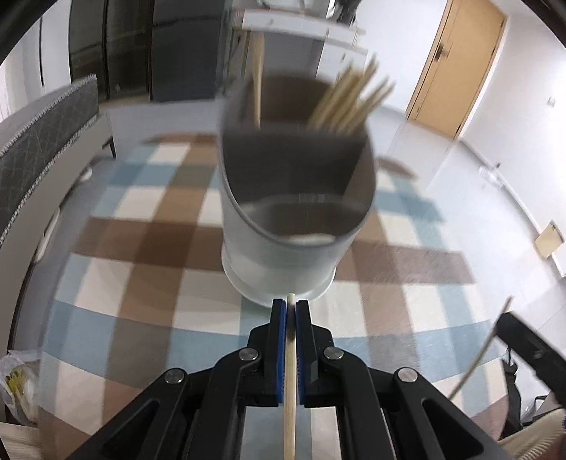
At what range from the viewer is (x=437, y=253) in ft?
1.054

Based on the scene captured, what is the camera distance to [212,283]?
233mm

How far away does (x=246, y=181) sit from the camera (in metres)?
0.190

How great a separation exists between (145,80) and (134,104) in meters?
0.201

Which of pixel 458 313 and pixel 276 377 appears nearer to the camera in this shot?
pixel 276 377

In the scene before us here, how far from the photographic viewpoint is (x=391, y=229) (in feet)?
1.100

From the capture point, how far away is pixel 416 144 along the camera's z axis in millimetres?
1655

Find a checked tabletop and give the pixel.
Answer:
[143,280]

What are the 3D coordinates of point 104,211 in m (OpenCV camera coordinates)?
(-0.253, -0.032, 0.268)

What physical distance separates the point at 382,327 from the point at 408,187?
32.3cm

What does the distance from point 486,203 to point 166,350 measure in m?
2.056

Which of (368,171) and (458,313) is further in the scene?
(458,313)

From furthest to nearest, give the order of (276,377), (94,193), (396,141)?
(396,141), (94,193), (276,377)

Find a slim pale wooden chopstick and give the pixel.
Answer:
(289, 373)

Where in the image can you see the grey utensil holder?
[289,234]

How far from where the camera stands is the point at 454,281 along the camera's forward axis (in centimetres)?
28.9

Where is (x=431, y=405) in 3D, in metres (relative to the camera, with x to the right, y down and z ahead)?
(0.043, 0.049, 0.043)

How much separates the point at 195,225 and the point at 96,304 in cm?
15.5

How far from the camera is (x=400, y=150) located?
4.761 feet

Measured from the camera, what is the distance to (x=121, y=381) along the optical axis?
0.145 meters
